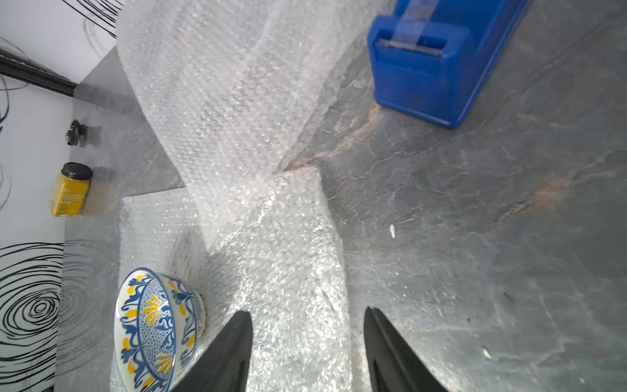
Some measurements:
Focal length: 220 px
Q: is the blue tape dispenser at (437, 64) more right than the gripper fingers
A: Yes
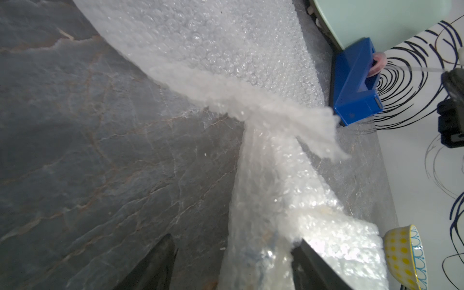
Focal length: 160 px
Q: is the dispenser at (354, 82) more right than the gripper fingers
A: Yes
